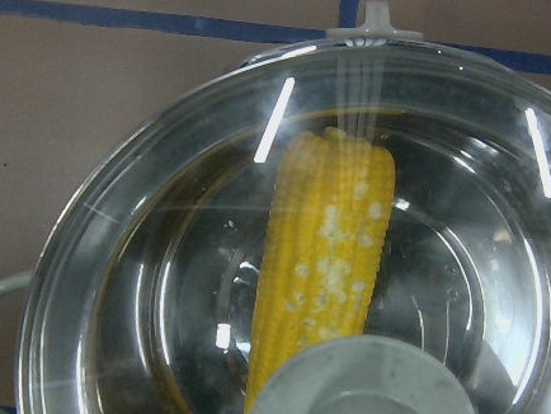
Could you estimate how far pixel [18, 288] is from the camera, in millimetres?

It's 233 mm away.

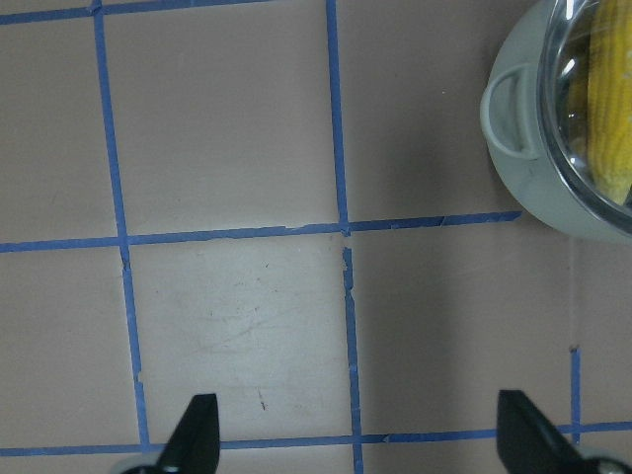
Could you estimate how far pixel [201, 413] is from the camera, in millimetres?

It's 130 mm away.

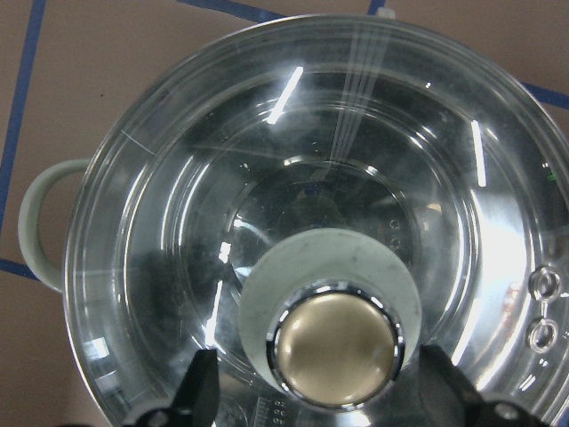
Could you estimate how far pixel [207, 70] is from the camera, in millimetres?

It's 179 mm away.

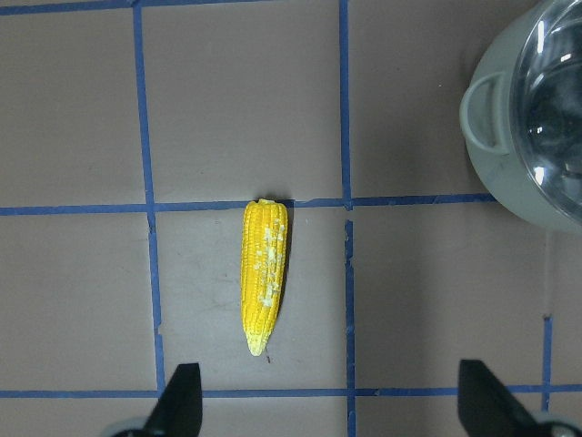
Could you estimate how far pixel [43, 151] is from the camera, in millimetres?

It's 507 mm away.

